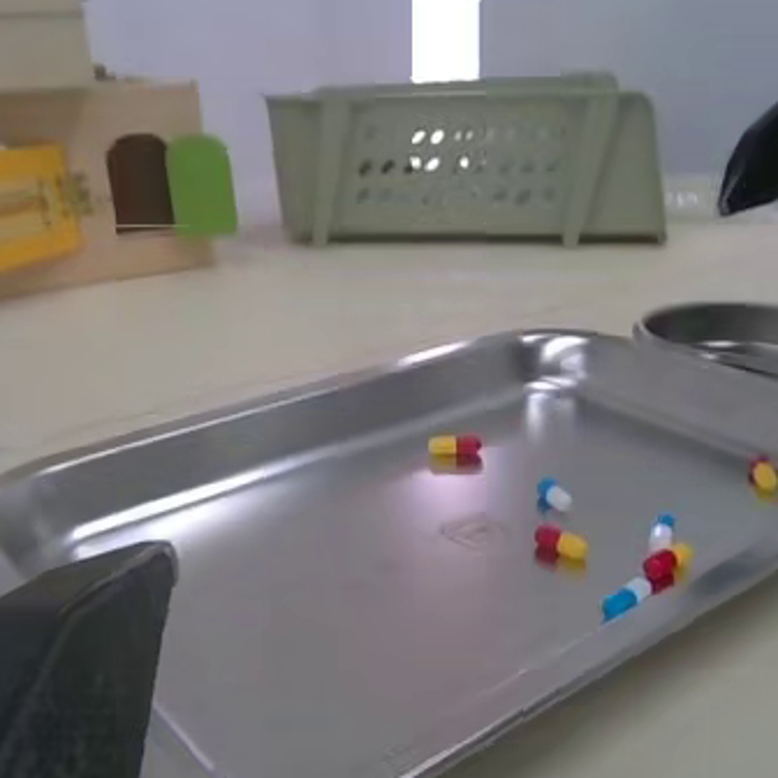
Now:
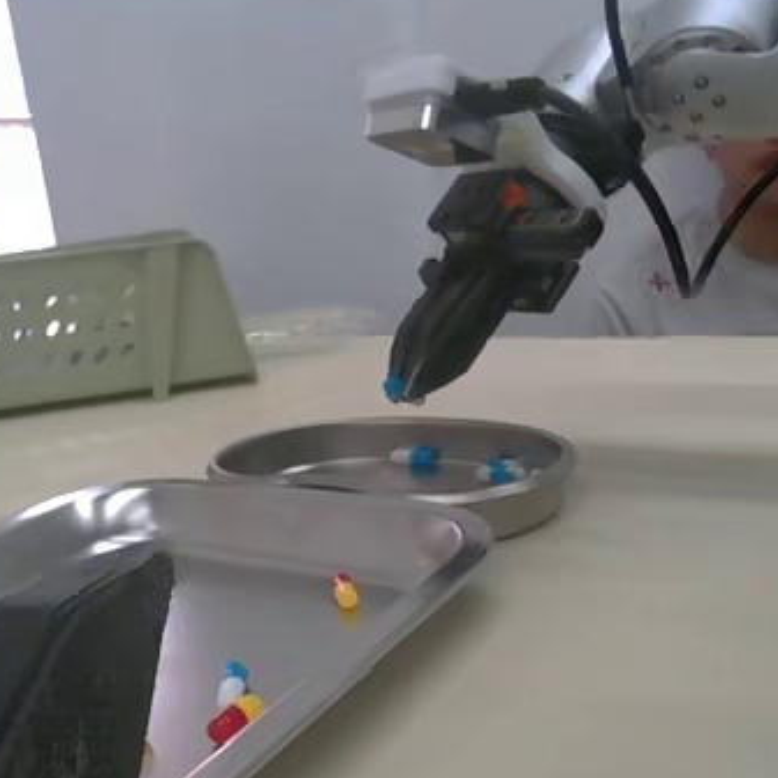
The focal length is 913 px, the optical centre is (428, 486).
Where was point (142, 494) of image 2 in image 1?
[579, 343]
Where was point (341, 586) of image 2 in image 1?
[761, 469]
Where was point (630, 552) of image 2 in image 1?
out of view
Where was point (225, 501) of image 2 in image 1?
[655, 365]
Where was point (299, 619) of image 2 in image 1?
[719, 490]
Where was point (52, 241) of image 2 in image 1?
[478, 70]
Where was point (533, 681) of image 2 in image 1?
out of view
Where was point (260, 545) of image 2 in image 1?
[682, 413]
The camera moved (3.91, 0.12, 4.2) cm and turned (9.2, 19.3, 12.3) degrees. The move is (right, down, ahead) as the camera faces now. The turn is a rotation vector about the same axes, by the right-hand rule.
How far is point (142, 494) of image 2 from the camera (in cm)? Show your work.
Same point in image 1: (579, 343)
Lens distortion: small
With the camera's turn undone = (579, 343) rotated by (-9.2, -19.3, -12.3) degrees = (252, 495)
Shift in x = 252 - 142 = 110 px
Pixels from centre = 252 - 428 = -176 px
Depth = (focal length * move right - pixels from centre * move ahead) / shift = (913 * 3.91 - (-176) * 4.2) / 110 = (3569.83 - (-739.2)) / 110 = 4309.03 / 110 = 39.2 cm
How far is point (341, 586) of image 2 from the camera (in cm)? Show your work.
Same point in image 1: (761, 469)
Lens distortion: small
With the camera's turn undone = (761, 469) rotated by (-9.2, -19.3, -12.3) degrees = (447, 578)
Shift in x = 447 - 341 = 106 px
Pixels from centre = 447 - 428 = 19 px
Depth = (focal length * move right - pixels from centre * move ahead) / shift = (913 * 3.91 - 19 * 4.2) / 106 = (3569.83 - 79.8) / 106 = 3490.03 / 106 = 32.9 cm
